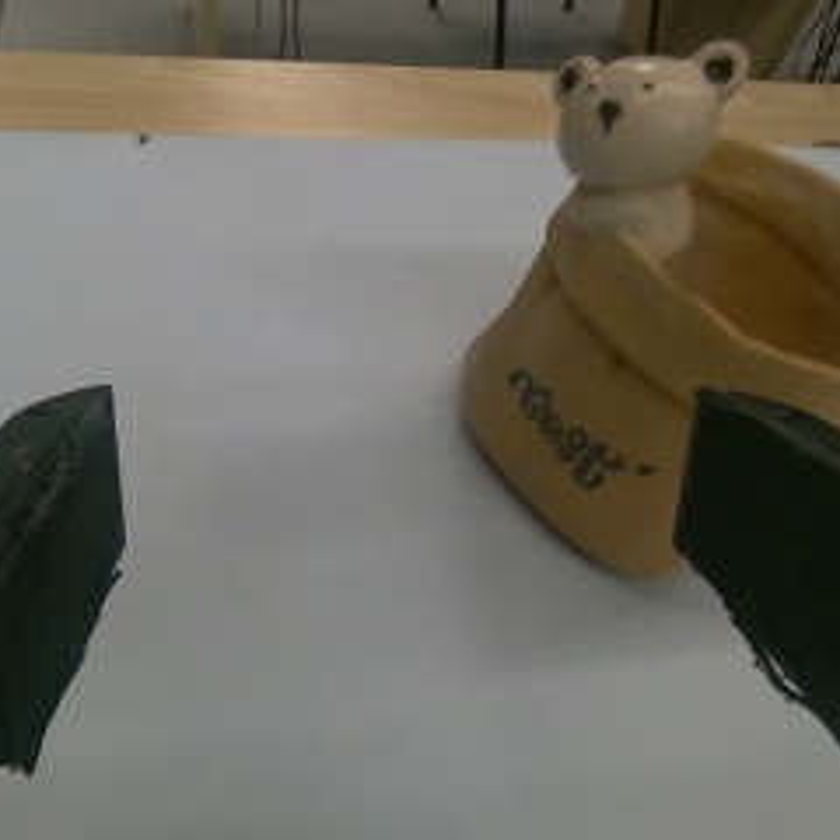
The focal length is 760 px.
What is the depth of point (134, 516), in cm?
18.2
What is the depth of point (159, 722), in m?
0.153
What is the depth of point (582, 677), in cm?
17.1
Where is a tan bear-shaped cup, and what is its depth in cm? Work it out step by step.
Position in the image: (726, 278)
Opposite edges: (490, 457), (803, 168)
Size in pixels = √((803 − 490)² + (457 − 168)²) = 426 px
True size ≈ 9.7 cm
Distance = focal length × true size ÷ size in pixels = 760 × 9.7 ÷ 426 = 17.3 cm
